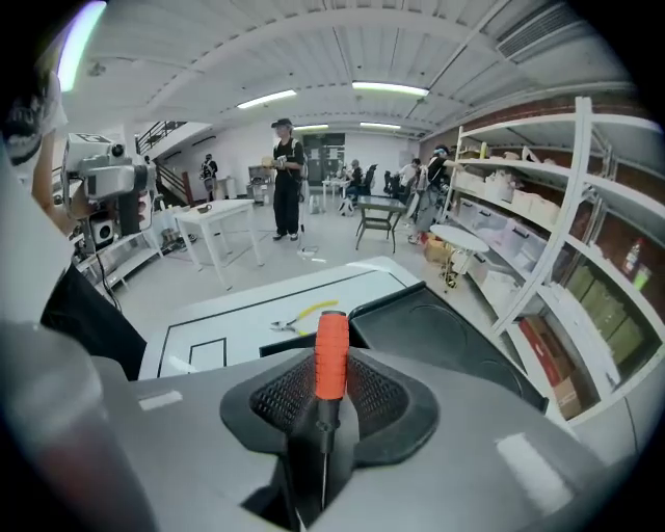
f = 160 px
Operator: What is the depth value of the point at x=263, y=311?
Robot: 0.27 meters
Operator: At which pixel can you see the pliers, and how far away, in metres?
Robot: x=321, y=304, 0.29 meters
